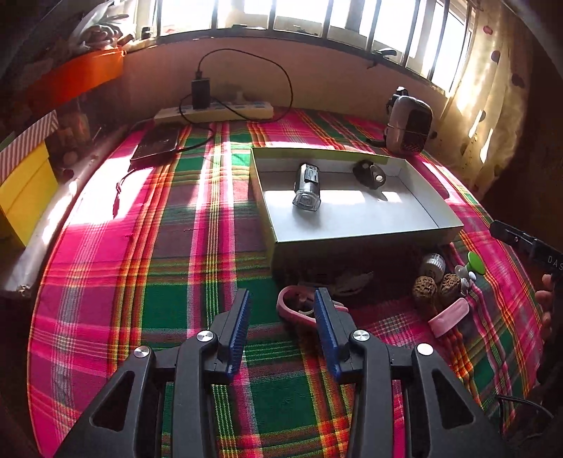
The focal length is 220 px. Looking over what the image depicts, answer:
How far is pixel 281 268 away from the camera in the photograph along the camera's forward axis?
0.170m

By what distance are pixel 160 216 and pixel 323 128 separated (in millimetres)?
382

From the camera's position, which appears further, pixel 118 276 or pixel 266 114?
pixel 266 114

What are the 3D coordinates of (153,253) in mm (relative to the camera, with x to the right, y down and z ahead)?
(-114, 13, 169)

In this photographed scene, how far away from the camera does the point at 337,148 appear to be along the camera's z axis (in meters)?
0.349

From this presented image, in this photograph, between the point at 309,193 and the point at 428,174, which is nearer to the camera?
the point at 309,193

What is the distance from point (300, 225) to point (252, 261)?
2.45 inches

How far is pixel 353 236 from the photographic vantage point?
159 millimetres

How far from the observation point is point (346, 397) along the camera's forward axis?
11.3 centimetres

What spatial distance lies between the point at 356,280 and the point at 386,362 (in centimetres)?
10.5

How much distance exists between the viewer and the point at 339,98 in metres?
0.512

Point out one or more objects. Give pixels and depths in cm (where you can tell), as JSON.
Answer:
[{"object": "black bike light", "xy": [307, 187], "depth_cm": 21.7}, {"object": "charger", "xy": [201, 94], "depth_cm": 35.6}, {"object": "dark phone", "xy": [156, 144], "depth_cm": 27.8}, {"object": "pink clip", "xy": [293, 305], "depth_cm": 15.1}, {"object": "black round key fob", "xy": [369, 174], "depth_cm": 26.2}, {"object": "shallow white box", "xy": [366, 231]}]

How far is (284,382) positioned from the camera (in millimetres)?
119

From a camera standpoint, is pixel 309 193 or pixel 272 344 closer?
pixel 272 344

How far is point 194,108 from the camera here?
0.374 meters

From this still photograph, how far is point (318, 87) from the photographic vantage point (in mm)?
480

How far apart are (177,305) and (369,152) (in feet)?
1.313

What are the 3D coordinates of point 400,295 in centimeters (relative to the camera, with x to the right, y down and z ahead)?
(10.7, 5.0, 17.1)
